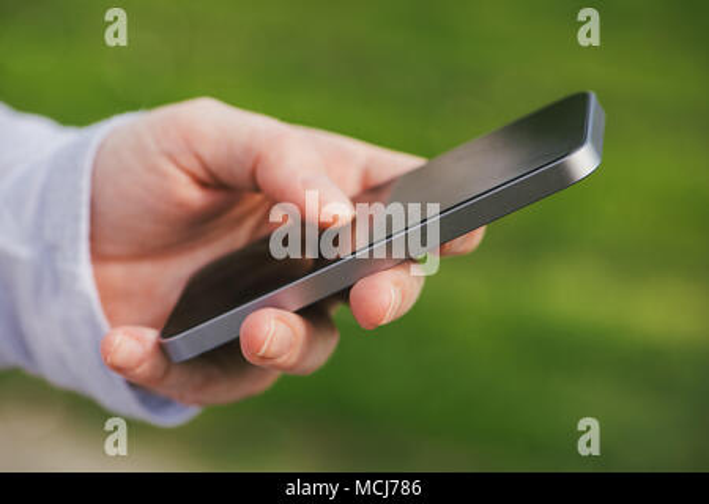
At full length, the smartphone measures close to 12 centimeters.
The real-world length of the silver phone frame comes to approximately 11 centimeters.
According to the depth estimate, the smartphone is 32 centimeters from the camera.
